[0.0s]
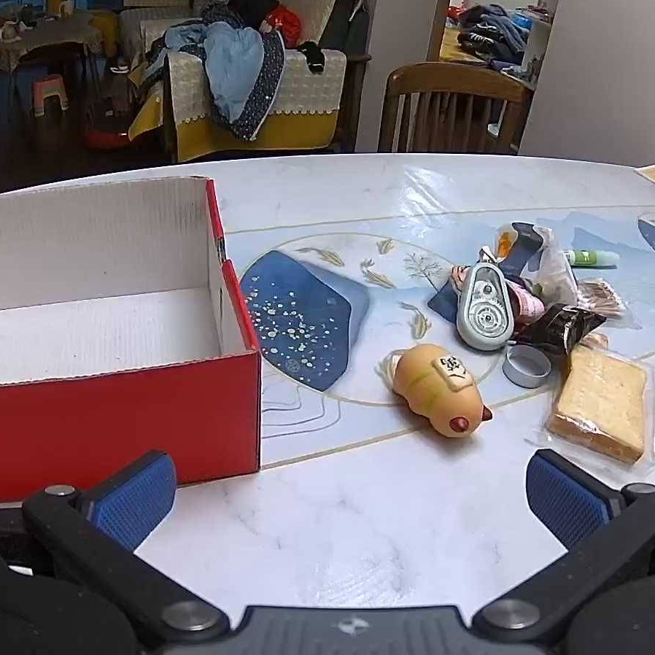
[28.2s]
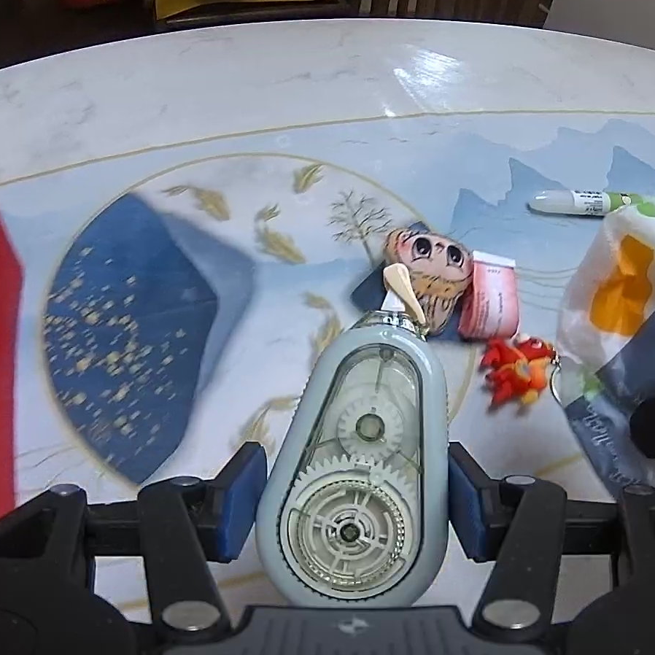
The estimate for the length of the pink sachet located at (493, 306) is 4.7 cm.
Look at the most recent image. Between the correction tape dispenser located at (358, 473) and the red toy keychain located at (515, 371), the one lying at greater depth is the red toy keychain.
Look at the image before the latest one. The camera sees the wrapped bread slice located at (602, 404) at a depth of 39.7 cm.
